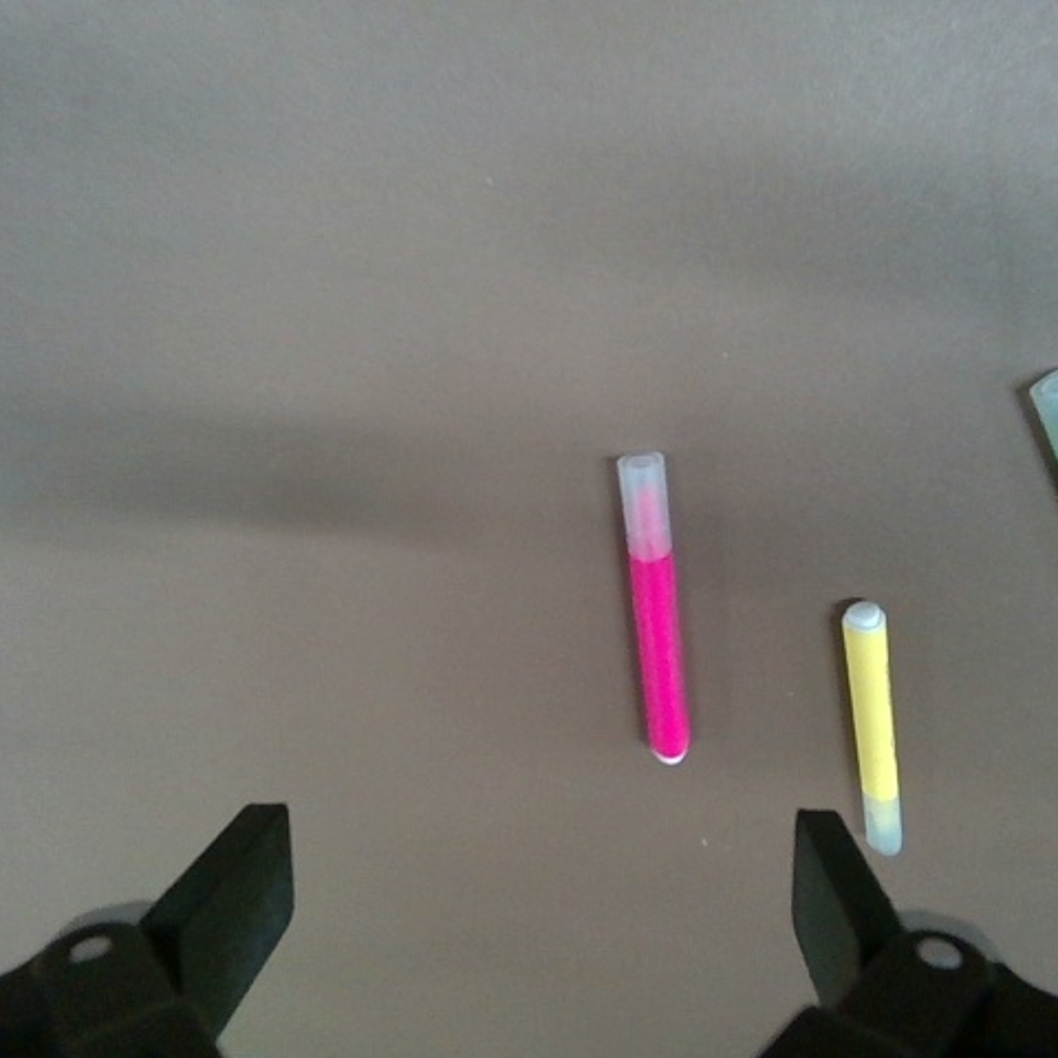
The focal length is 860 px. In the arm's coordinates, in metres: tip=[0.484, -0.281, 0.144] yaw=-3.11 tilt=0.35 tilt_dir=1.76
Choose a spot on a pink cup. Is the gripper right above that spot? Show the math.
Pink cup: pixel (660, 640)
Spot straight below the gripper: (538, 535)
Gap right in the picture ≈ 0.043 m
Gap up in the picture ≈ -0.041 m
Picture right, in the arm's axes = (cos(yaw), sin(yaw)) = (cos(-3.11), sin(-3.11)) = (-1.000, -0.032)
Picture up, in the arm's axes = (-sin(yaw), cos(yaw)) = (0.032, -1.000)
Move = gap right × picture right + gap up × picture up = 0.043 × (-1.000, -0.032) + (-0.041) × (0.032, -1.000) = (-0.044, 0.040) m
Target = tip + move = (0.484, -0.281) + (-0.044, 0.040) = (0.440, -0.241) m
Distance to move = √((-0.044)² + 0.040²) = 0.059 m
Lined up (within 0.02 m)? 0.059 ≥ 0.02, so no
